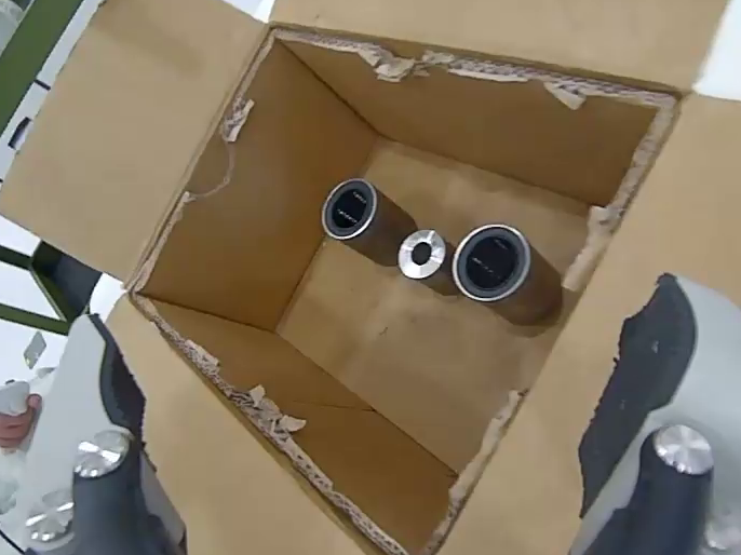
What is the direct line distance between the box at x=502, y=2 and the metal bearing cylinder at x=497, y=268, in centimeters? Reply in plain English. The Euclidean distance from the box at x=502, y=2 to the metal bearing cylinder at x=497, y=268 measures 15.4 cm.
